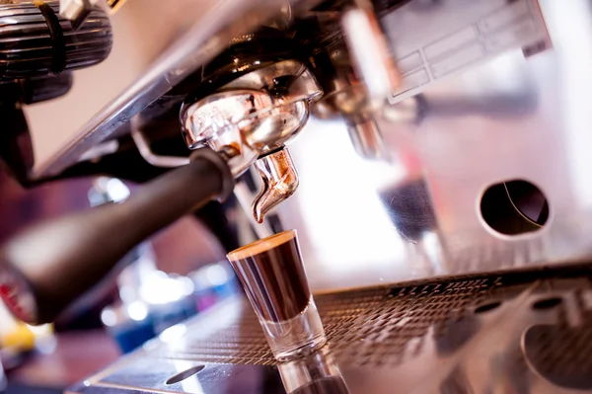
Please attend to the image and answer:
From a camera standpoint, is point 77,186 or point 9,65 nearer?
point 9,65

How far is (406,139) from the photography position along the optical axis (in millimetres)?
561

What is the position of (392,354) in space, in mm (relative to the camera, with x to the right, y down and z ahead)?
(77, 125, 480)

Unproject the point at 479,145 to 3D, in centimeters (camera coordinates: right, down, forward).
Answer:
(16, -4, 51)

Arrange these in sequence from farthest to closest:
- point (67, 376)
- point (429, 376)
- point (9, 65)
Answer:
point (67, 376) → point (9, 65) → point (429, 376)

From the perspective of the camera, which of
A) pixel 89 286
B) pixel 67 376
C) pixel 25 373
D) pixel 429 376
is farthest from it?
pixel 25 373

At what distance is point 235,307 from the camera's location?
2.77ft

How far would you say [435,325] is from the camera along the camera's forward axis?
1.62 ft

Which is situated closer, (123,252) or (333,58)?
(123,252)

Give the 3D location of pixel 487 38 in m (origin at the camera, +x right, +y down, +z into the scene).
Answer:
(0.15, -0.12, 0.46)

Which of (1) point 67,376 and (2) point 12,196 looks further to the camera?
(2) point 12,196

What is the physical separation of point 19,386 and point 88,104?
118 cm

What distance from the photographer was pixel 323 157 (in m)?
0.64

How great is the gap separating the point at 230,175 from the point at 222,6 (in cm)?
11

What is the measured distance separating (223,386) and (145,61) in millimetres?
293

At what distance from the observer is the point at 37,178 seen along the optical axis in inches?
29.5

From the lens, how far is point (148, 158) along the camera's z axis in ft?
2.55

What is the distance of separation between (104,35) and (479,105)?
32 centimetres

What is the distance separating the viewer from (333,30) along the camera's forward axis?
0.48 meters

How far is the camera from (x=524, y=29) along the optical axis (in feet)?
1.46

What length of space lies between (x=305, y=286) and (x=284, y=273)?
27 mm

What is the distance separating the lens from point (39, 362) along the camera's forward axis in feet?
5.38

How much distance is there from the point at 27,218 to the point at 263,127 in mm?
1814
